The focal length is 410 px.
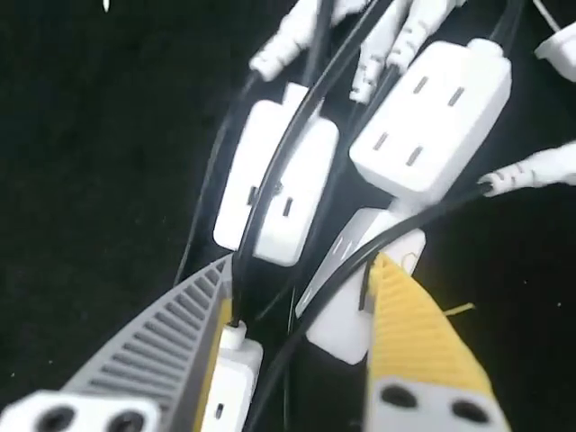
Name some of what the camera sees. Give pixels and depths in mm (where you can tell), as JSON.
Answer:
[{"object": "white socket block", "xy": [347, 315], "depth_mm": 131}, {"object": "black cord", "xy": [404, 231]}]

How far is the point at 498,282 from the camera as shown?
0.153 metres

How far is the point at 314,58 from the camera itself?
0.439 ft

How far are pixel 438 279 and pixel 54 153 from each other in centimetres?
14.9

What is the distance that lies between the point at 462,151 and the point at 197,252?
9.6 cm

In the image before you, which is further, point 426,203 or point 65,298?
point 65,298

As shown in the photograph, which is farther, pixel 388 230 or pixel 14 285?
pixel 14 285

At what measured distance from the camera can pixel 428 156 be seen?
0.390 ft

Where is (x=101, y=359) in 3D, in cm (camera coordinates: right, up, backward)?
(-3.6, -3.1, -8.5)

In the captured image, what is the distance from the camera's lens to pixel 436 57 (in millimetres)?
122

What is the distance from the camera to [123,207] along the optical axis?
0.151 meters

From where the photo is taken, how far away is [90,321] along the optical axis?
0.512 feet

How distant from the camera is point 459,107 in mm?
118

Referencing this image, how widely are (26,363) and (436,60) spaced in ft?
0.589

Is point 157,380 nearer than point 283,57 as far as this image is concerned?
Yes

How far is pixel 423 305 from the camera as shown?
4.06 inches

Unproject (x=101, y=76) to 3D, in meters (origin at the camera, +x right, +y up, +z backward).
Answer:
(-0.063, 0.048, -0.147)

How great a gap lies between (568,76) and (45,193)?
0.620 feet
